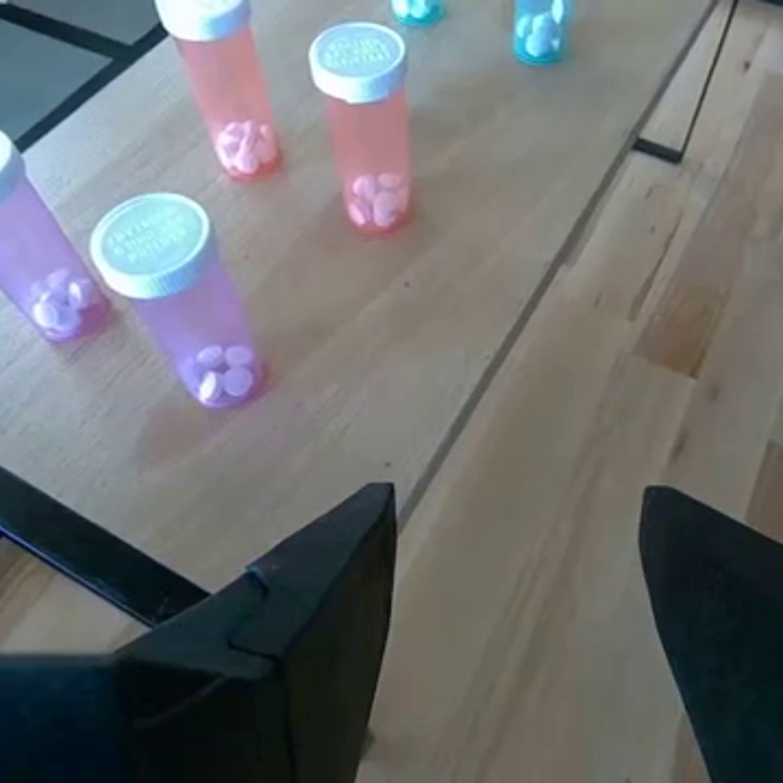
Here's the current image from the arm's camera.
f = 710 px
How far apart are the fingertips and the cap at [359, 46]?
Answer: 14.8cm
